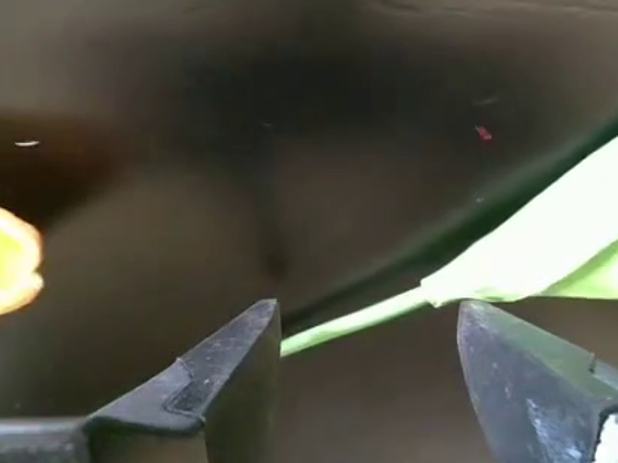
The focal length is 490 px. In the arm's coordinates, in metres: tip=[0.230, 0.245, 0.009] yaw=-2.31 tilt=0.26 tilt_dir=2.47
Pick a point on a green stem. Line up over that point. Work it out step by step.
Green stem: pixel (355, 322)
Where the gripper would land: (375, 277)
Error right in the image ≈ -0.005 m
Error up in the image ≈ -0.015 m
Image right, in the arm's axes = (cos(yaw), sin(yaw)) = (cos(-2.31), sin(-2.31)) = (-0.674, -0.739)
Image up, in the arm's axes = (-sin(yaw), cos(yaw)) = (0.739, -0.674)
Move = error right × image right + error up × image up = -0.005 × (-0.674, -0.739) + (-0.015) × (0.739, -0.674) = (-0.008, 0.014) m
New position = tip + move = (0.230, 0.245) + (-0.008, 0.014) = (0.222, 0.259) m
Length of the move = √((-0.008)² + 0.014²) = 0.016 m
Lined up already (within 0.02 m)? 0.016 < 0.02, so yes
